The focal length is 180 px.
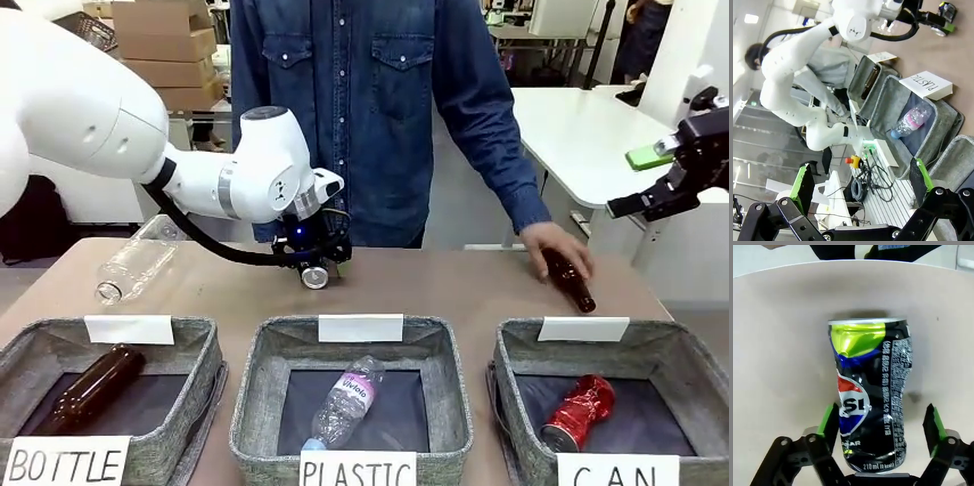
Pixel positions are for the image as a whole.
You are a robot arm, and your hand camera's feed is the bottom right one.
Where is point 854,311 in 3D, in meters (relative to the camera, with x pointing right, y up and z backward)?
(0.000, 0.041, -0.134)

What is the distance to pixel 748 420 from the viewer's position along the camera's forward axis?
15.3cm

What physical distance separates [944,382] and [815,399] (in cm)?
11.7

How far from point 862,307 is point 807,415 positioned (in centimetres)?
10.2

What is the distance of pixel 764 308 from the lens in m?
0.129

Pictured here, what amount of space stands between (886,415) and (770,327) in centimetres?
10.9

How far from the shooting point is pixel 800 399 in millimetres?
150

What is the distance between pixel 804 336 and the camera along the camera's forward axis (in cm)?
13.7

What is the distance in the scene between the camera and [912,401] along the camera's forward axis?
0.155m

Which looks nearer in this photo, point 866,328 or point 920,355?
point 866,328

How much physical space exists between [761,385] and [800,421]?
4.7 cm

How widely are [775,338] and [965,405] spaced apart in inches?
7.50

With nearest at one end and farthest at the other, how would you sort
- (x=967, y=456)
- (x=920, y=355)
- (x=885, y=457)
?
(x=967, y=456)
(x=885, y=457)
(x=920, y=355)

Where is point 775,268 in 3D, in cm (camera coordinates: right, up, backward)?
(-6.3, 7.7, -12.2)

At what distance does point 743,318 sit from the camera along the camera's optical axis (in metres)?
0.130

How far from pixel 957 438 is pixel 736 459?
0.750 feet

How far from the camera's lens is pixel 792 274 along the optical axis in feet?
0.407

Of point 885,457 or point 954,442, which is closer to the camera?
point 954,442

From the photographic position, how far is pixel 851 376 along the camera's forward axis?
0.334 ft

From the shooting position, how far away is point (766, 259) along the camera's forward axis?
848 millimetres

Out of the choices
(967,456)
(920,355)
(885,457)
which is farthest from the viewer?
(920,355)

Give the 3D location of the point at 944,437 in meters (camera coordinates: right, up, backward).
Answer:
(0.056, -0.044, -0.096)

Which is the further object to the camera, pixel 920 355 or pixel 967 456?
pixel 920 355
